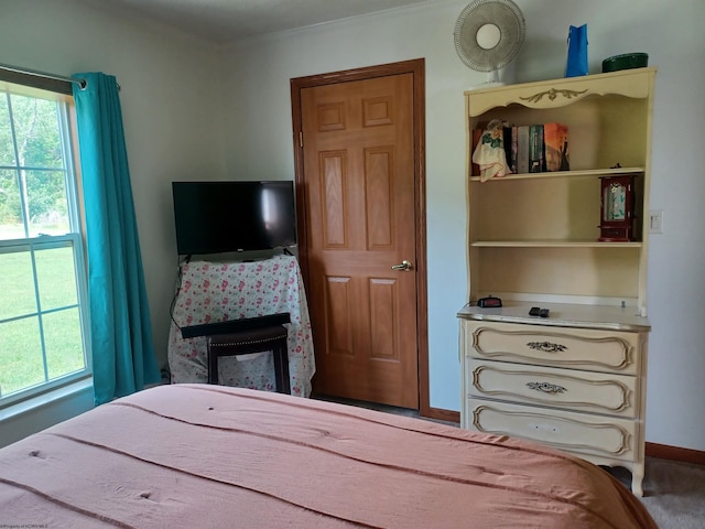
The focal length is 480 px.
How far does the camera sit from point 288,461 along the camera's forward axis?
1.24 metres

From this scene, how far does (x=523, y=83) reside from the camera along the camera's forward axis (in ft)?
8.07

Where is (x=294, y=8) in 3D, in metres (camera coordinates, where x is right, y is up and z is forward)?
(-0.32, 1.43, 2.70)

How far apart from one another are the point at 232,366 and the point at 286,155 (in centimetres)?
141

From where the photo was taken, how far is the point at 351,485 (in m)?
1.12

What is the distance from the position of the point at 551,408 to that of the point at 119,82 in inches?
110

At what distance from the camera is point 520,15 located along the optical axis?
231cm

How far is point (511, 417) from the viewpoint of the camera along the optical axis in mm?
2326

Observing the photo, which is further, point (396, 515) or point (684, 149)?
point (684, 149)

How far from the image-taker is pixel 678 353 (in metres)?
2.38

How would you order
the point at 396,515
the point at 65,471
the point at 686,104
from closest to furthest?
the point at 396,515 < the point at 65,471 < the point at 686,104

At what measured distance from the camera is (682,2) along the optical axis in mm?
2213

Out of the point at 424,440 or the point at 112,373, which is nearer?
the point at 424,440

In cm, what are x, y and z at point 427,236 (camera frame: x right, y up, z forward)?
(45, 17, 286)

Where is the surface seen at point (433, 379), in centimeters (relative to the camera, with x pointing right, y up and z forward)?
(50, -71, 296)

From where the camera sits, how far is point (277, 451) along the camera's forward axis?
129 cm

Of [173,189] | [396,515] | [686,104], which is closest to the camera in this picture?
[396,515]

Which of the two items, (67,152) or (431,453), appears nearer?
(431,453)

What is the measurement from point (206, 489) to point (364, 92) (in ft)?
7.95

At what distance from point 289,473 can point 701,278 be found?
218cm

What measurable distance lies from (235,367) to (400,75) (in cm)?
203

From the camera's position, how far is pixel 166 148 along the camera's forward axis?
9.68ft

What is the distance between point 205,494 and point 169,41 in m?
2.76
